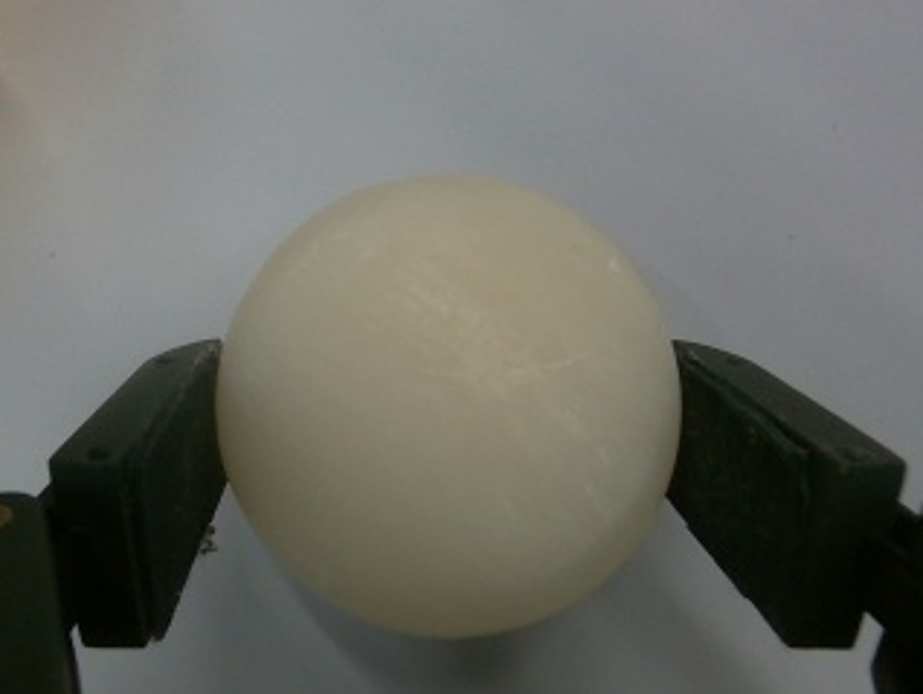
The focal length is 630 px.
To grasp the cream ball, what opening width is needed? 59mm.
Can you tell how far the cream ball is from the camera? 75mm.
